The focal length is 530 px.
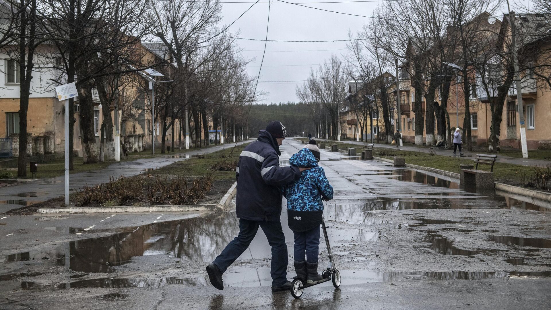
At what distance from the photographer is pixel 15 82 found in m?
36.3

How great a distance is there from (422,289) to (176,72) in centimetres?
3969

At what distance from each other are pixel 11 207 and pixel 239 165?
9222 mm

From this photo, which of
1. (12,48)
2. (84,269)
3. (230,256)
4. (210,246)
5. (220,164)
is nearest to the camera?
(230,256)

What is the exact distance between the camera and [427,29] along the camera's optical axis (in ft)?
132

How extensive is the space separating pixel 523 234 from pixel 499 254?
1768 millimetres

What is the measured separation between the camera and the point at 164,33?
4344cm

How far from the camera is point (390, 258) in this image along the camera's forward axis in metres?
7.21

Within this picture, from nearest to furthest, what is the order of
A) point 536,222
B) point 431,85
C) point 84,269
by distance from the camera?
point 84,269 → point 536,222 → point 431,85

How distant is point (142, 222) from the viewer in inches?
417

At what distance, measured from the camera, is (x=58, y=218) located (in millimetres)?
11398

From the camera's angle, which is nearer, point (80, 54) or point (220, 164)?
point (80, 54)

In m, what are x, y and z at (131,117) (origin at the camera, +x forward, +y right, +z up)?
(58.25, -15.72, 4.09)

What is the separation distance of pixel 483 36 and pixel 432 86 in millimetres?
8079

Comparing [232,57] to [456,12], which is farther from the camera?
[232,57]

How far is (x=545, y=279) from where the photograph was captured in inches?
236

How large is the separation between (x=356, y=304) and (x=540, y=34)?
18.6 m

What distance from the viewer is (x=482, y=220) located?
1026cm

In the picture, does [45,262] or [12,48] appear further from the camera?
[12,48]

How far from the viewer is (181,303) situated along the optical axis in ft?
17.6

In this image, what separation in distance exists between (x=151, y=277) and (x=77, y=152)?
35.5 m

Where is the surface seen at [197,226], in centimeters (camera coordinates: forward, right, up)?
(1016, -149, -135)

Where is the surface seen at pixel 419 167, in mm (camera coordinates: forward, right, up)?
(24406, 6574, -558)
